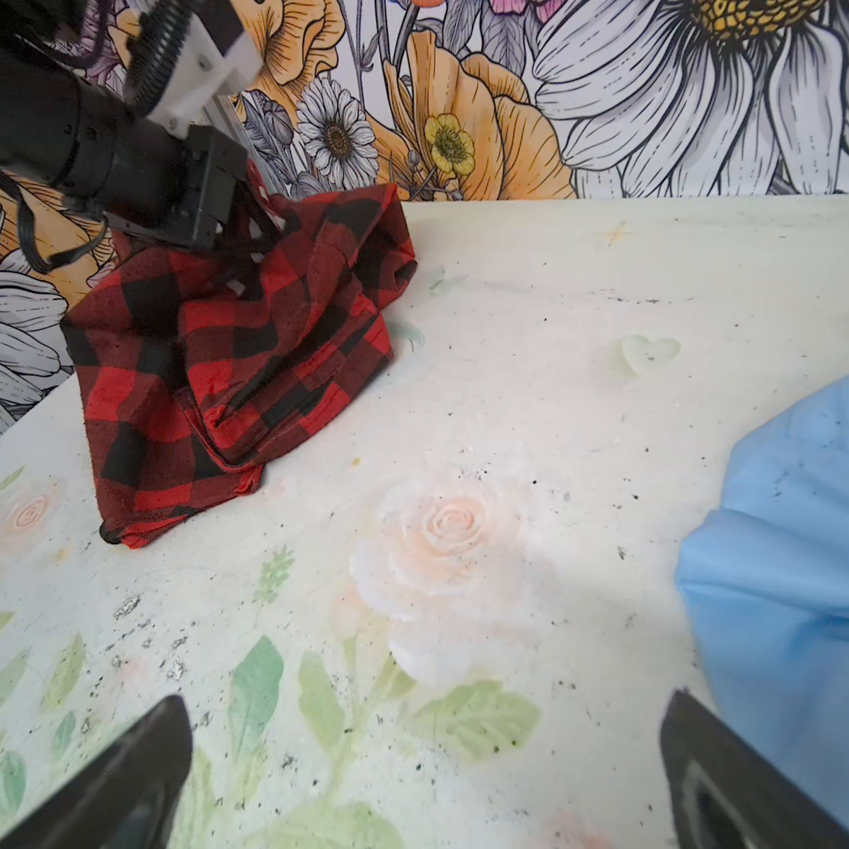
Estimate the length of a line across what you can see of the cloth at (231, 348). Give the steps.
Physical size ≈ 28.4 cm
Edge pixels: (86, 431), (412, 247)
Size in the image = √((412 - 86)² + (431 - 247)²) = 374 px
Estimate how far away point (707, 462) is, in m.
0.24
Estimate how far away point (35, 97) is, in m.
0.23
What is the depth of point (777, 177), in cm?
36.0
